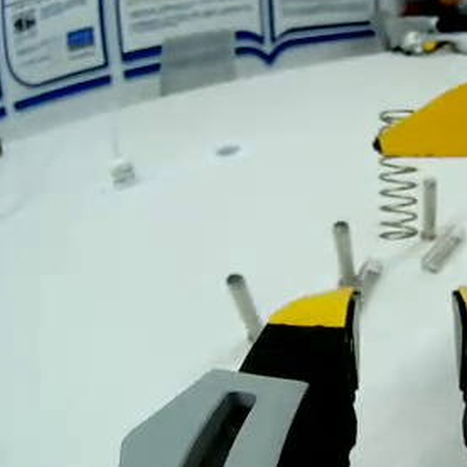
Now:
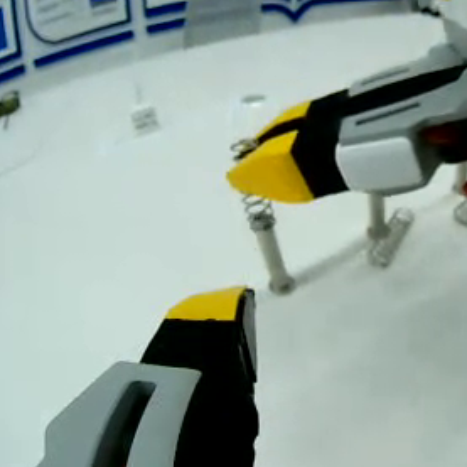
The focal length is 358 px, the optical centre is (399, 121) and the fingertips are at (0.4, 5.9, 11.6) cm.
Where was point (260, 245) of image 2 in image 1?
[236, 302]
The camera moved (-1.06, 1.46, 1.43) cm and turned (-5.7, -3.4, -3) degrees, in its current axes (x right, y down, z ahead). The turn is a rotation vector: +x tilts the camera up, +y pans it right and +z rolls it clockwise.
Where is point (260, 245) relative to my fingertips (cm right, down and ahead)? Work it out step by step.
Match in image 1: (236, 302)
Lens distortion: too large to triangulate
Estimated depth ≈ 18.3 cm
Right of the camera ≈ -7.9 cm
Down from the camera ≈ 7.0 cm
Offset = (right, down, depth) - fingertips = (-7.9, 7.0, 18.3) - (0.4, 5.9, 11.6) = (-8.3, 1.1, 6.7) cm
Between the fingers? no
